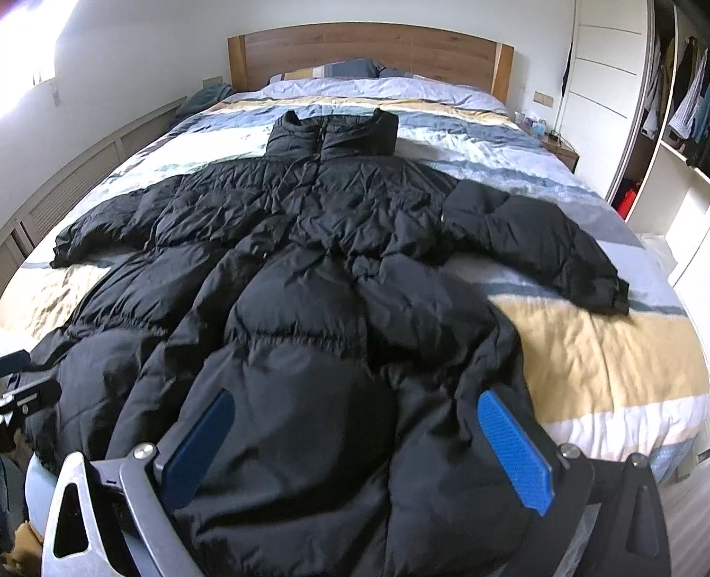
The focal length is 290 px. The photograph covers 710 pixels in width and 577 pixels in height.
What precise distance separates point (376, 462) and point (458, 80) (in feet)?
6.74

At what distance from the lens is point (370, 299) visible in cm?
27.2

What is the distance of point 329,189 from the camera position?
0.49 metres

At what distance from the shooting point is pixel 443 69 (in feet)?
4.62

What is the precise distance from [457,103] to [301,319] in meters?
1.55

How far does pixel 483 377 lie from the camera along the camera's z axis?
225 mm

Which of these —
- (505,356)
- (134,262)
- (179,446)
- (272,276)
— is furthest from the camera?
(134,262)

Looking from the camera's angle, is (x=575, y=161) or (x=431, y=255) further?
(x=575, y=161)

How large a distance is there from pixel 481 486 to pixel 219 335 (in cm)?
24.1

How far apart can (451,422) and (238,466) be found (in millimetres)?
150

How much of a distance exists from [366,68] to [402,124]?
915 mm

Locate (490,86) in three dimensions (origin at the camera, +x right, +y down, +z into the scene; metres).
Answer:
(0.884, -1.351, 1.425)

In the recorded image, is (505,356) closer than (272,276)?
Yes

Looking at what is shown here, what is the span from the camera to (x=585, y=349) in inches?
11.59

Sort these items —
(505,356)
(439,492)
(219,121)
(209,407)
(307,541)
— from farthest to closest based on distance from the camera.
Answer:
(219,121)
(505,356)
(439,492)
(307,541)
(209,407)

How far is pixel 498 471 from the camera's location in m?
0.14

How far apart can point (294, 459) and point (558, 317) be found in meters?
0.37

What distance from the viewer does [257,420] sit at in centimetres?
16.8

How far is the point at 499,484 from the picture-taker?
5.10 inches

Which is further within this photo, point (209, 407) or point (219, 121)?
point (219, 121)

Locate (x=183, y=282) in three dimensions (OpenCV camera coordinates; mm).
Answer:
(-183, -9, 272)

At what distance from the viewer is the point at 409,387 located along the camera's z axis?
0.21 m

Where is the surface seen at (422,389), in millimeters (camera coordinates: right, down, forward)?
(53, 78, 212)
